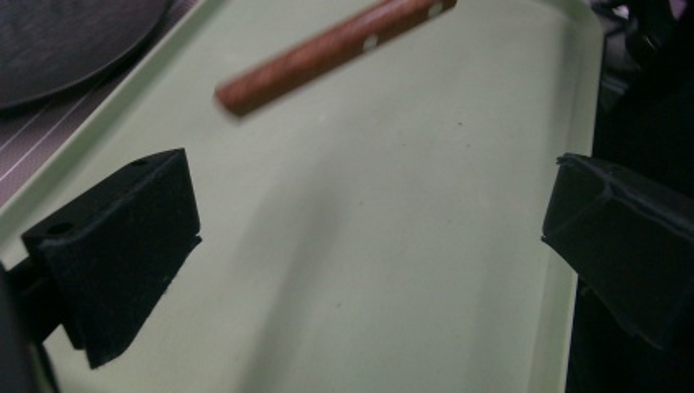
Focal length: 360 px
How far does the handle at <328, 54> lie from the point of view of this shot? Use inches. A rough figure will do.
5 inches
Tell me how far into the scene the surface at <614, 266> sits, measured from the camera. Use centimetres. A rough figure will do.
7 centimetres
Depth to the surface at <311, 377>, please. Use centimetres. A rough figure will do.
16 centimetres
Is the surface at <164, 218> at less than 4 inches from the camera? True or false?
true
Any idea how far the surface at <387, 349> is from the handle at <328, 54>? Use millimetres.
133 millimetres
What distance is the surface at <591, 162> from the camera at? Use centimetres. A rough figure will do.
7 centimetres
